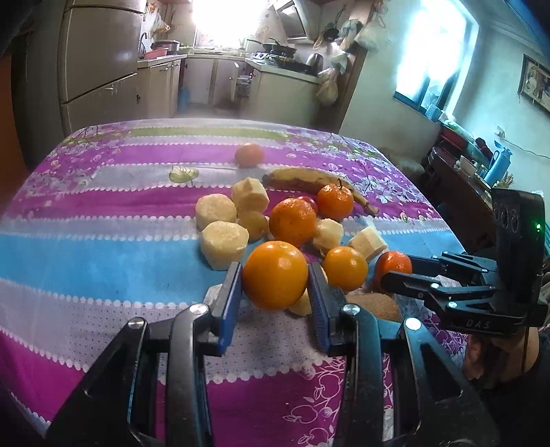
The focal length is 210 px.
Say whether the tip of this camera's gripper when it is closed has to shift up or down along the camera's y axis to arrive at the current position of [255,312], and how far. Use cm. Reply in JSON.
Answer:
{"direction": "down", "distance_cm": 3.4}

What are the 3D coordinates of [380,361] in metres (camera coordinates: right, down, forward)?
(0.032, 0.043, 0.046)

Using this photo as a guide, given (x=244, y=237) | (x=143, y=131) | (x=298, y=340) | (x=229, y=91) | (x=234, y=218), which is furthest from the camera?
(x=229, y=91)

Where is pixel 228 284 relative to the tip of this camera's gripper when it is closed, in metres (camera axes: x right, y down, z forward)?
(-0.020, -0.004, -0.038)

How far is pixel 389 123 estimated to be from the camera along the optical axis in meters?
1.326

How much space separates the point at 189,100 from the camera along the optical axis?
2.358 m

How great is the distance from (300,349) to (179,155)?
0.278 meters

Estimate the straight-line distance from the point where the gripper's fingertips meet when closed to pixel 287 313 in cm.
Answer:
4.2

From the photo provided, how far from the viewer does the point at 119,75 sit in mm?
571

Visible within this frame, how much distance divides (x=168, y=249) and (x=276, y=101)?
149.8 cm

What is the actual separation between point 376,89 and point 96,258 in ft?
5.306

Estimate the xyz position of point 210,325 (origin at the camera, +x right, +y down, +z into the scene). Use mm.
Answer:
(-24, 41, 72)

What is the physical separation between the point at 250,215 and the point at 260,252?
0.273ft

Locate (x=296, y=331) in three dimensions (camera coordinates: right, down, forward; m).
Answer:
(0.018, 0.083, 0.137)

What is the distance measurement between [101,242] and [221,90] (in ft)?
9.219

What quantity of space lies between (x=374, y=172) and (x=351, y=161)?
0.165 feet

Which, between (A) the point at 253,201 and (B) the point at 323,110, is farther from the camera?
(B) the point at 323,110

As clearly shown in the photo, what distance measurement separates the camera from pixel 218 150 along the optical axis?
0.981 ft

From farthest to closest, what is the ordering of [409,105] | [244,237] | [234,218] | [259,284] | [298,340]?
[409,105] > [234,218] > [244,237] > [298,340] > [259,284]

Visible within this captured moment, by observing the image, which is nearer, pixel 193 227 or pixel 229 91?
pixel 193 227

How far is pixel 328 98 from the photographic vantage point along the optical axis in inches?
48.23

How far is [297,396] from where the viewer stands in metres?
0.101

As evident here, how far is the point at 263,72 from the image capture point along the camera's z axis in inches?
47.29

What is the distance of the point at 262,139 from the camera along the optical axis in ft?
1.175

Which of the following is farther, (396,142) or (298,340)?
(396,142)

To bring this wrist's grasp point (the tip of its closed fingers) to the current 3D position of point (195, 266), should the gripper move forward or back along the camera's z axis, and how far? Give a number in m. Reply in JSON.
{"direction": "forward", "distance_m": 0.028}

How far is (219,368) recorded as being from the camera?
107mm
